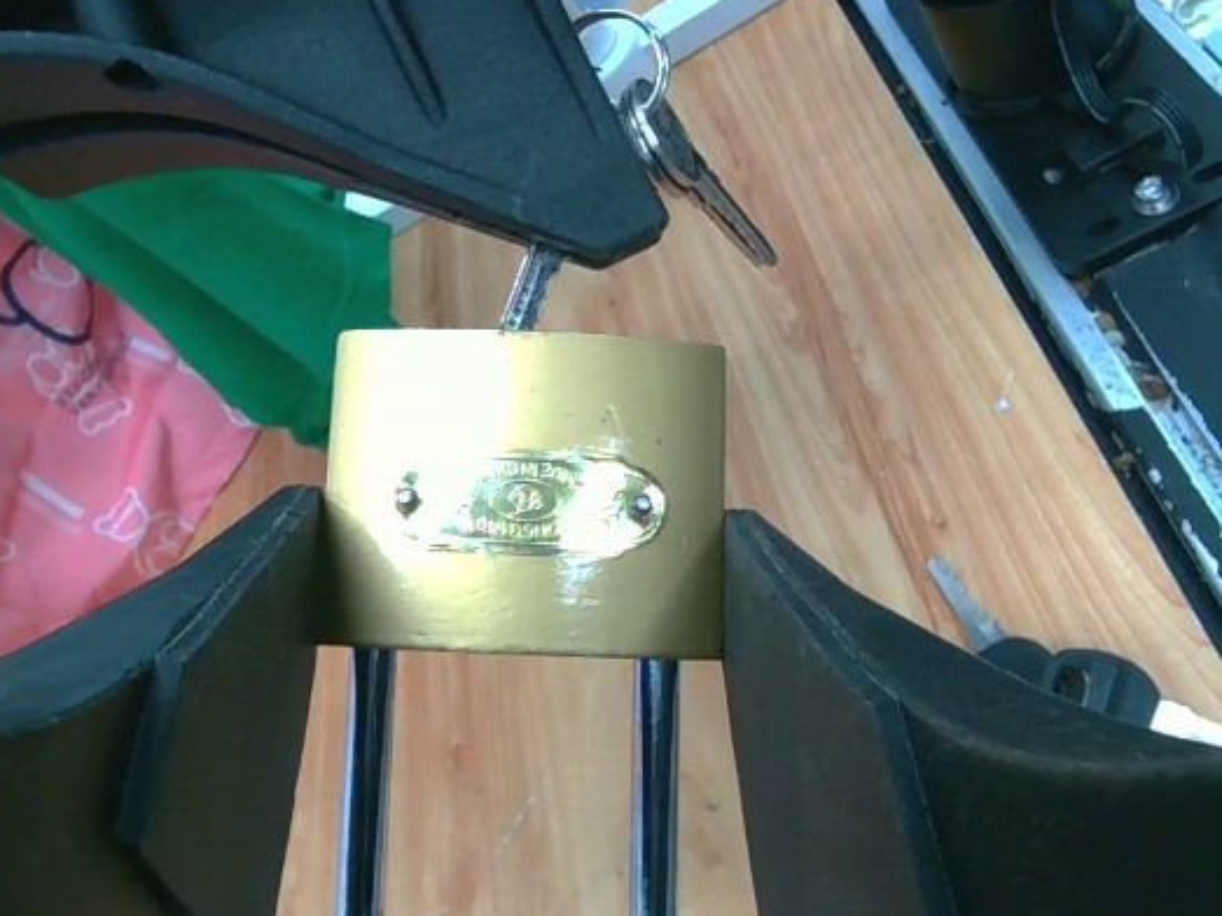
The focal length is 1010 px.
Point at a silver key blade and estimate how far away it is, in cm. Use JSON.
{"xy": [982, 618], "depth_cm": 30.9}
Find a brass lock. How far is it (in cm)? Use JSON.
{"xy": [529, 442], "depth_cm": 13.8}
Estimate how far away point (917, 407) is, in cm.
36.0
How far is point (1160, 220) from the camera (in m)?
0.332
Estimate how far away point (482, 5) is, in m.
0.151
